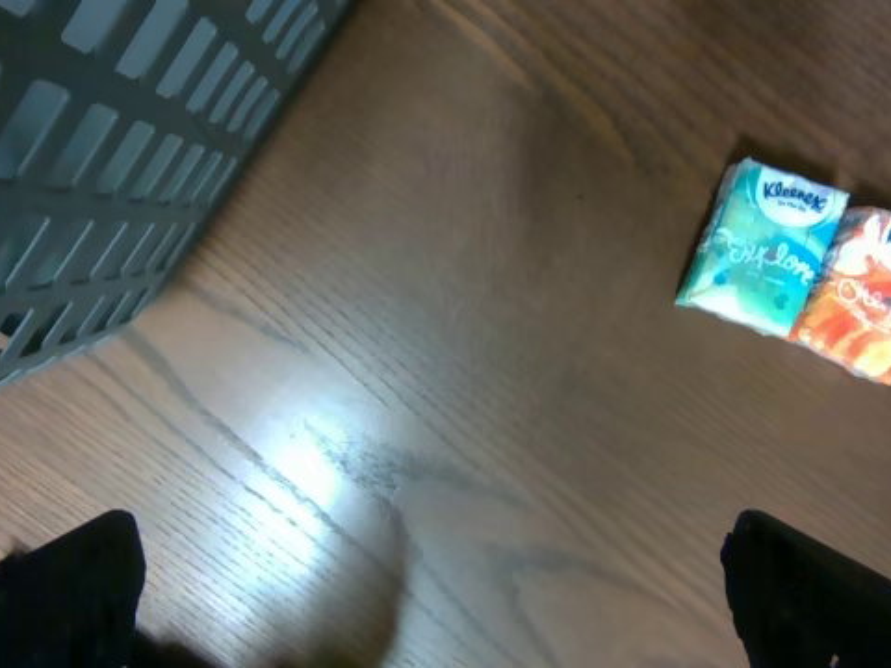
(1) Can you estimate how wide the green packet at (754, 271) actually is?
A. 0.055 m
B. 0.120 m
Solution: A.
